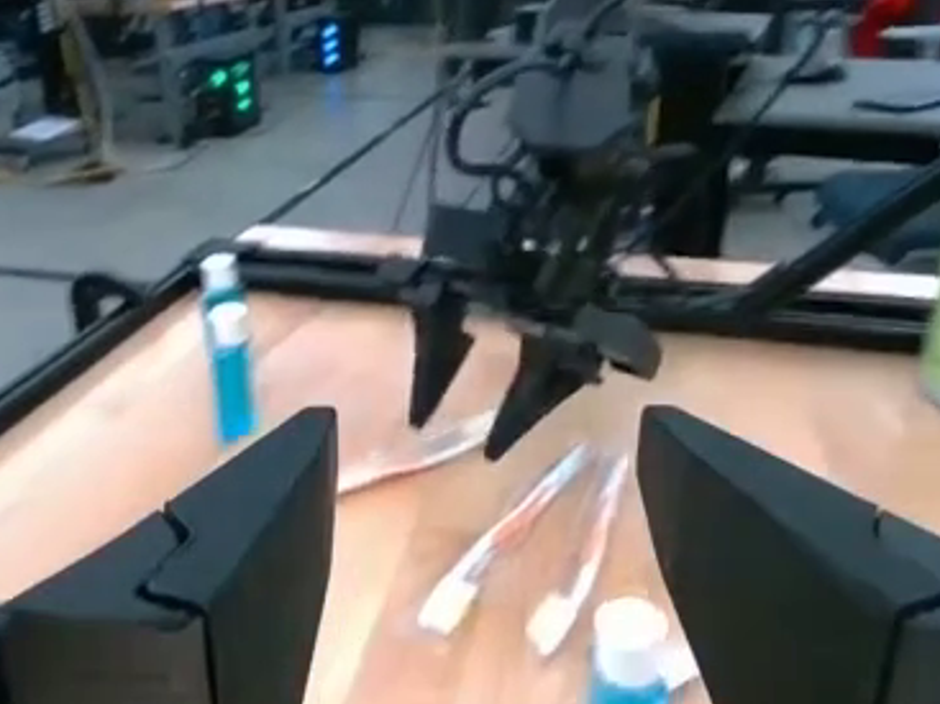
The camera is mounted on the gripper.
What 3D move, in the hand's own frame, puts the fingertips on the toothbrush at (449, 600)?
0.009 metres to the right, 0.236 metres down, 0.245 metres forward
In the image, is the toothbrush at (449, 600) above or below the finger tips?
below
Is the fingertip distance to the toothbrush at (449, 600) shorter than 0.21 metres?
no
